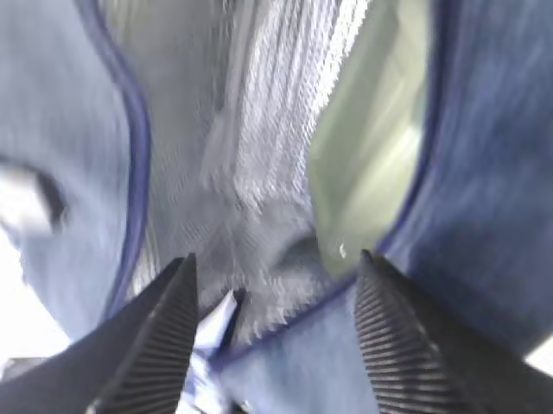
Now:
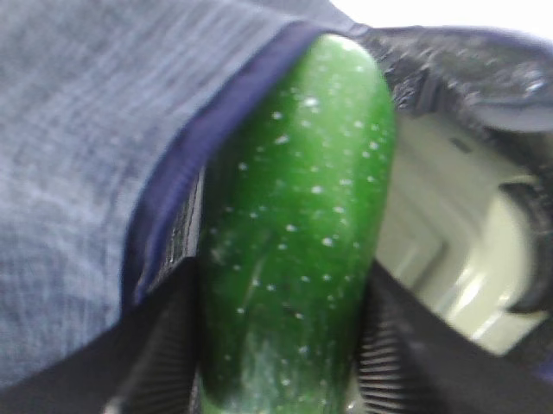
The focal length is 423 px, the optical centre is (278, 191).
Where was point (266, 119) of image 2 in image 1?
out of view
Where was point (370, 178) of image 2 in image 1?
out of view
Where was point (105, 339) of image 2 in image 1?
on the gripper
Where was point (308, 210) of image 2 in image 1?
out of view
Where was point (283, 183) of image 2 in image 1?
out of view
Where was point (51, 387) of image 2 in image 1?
on the gripper
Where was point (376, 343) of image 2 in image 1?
on the gripper
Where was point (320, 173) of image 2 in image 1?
out of view
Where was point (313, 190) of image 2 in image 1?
out of view
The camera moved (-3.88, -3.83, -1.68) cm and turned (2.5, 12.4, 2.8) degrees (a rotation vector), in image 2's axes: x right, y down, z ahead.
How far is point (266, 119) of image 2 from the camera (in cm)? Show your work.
Match in image 1: out of view, so can't triangulate
Depth by eye ≈ 8.6 cm
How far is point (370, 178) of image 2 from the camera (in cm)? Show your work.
Match in image 1: out of view, so can't triangulate
Depth by eye ≈ 8.9 cm
